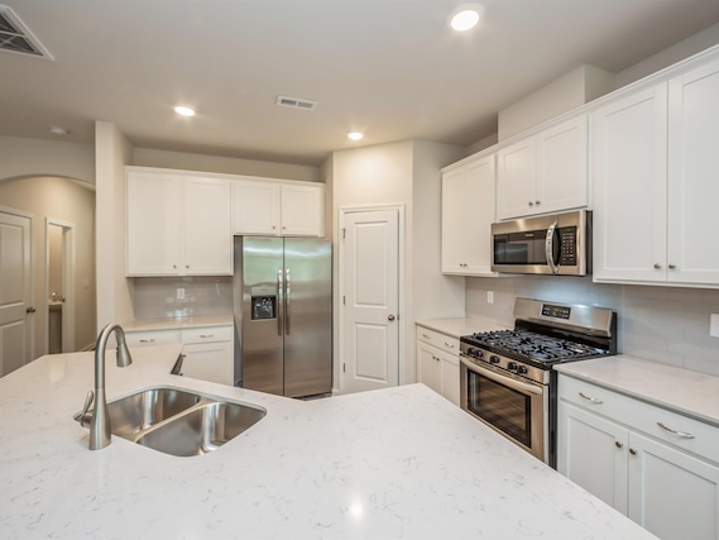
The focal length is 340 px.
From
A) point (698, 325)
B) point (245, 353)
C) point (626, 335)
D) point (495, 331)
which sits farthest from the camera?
point (245, 353)

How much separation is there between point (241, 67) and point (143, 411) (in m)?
2.07

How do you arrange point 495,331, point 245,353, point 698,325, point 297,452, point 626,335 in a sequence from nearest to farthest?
point 297,452
point 698,325
point 626,335
point 495,331
point 245,353

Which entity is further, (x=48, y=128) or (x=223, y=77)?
(x=48, y=128)

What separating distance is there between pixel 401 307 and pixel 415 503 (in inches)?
103

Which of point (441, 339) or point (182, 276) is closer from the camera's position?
point (441, 339)

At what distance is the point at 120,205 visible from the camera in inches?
124

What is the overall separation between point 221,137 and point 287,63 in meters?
1.51

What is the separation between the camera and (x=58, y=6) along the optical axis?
1.65 metres

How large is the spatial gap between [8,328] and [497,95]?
17.8 feet

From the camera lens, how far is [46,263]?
4525 mm

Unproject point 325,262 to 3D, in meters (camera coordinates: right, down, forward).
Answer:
(-0.36, -0.08, 3.58)

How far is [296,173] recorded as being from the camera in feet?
14.1

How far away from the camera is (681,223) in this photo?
1.62 metres

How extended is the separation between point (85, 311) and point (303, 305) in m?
4.31

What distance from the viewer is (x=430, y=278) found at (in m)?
3.47

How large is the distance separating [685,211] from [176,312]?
4219 millimetres

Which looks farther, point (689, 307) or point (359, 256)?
point (359, 256)

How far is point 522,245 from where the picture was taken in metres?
2.44

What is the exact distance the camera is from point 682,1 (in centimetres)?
162

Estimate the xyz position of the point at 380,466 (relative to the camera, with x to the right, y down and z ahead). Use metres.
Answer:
(0.06, 0.58, 0.99)

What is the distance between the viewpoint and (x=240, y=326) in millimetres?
3405

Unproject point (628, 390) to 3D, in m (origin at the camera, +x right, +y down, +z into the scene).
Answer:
(1.23, 0.55, 1.54)
